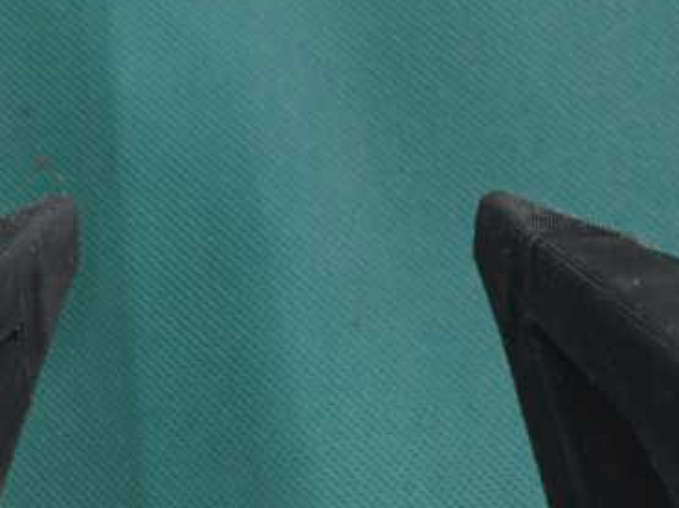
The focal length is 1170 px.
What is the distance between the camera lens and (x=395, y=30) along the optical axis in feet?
0.72

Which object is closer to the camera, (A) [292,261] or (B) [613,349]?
(B) [613,349]

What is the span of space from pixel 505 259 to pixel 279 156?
0.08 meters

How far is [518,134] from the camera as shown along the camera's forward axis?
220 mm

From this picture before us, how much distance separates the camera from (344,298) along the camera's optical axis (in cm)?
22.0

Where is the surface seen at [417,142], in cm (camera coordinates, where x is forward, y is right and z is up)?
(22.0, 1.5, 2.1)

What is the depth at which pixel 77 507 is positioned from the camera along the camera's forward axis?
0.722ft

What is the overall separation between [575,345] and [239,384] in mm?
107

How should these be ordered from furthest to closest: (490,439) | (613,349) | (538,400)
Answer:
1. (490,439)
2. (538,400)
3. (613,349)

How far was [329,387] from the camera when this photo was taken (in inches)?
8.66

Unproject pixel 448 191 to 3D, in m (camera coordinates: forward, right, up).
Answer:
(0.220, 0.020, 0.012)

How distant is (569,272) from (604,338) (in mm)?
12

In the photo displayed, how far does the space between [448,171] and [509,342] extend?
0.07m

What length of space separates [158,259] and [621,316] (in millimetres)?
125

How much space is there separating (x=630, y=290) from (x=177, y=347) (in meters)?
0.12

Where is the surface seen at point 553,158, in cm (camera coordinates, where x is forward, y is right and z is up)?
(22.0, 3.9, 1.8)

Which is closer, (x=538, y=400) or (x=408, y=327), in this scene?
(x=538, y=400)

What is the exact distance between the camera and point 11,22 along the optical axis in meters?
0.22

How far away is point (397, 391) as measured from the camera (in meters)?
0.22

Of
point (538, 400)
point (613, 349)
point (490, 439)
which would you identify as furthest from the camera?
point (490, 439)

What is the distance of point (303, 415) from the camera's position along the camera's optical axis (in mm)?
220

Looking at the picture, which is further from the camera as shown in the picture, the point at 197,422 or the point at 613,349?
the point at 197,422

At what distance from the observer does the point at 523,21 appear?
8.66 inches
